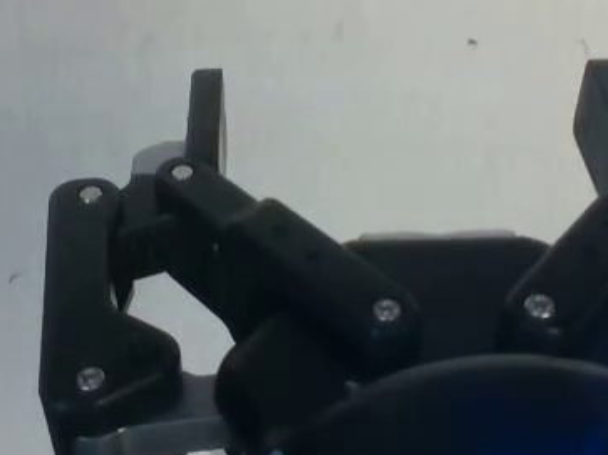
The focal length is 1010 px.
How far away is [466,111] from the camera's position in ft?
1.859

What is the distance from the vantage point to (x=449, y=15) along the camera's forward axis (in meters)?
0.529

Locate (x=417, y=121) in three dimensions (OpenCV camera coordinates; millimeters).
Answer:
(63, -59, 568)

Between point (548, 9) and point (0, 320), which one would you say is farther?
point (0, 320)

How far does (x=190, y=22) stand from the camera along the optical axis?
0.517 meters

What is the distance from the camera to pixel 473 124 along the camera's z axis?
57.3 cm

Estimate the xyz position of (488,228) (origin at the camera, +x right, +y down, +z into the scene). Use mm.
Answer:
(111, 1, 620)

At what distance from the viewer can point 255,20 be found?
51.9 cm

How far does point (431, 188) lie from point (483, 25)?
105mm

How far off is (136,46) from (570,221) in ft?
0.924

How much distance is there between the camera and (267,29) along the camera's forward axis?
1.717 ft

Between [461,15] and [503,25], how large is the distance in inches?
0.93

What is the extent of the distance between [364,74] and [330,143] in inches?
1.81

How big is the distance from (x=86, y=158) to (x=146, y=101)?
50mm

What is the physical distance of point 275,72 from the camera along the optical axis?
539 millimetres

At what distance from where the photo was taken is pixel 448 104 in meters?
0.562

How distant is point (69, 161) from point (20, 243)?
0.218 ft

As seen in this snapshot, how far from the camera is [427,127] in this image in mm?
571

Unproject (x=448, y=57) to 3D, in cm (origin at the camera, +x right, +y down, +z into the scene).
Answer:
(7.6, -9.0, 54.4)
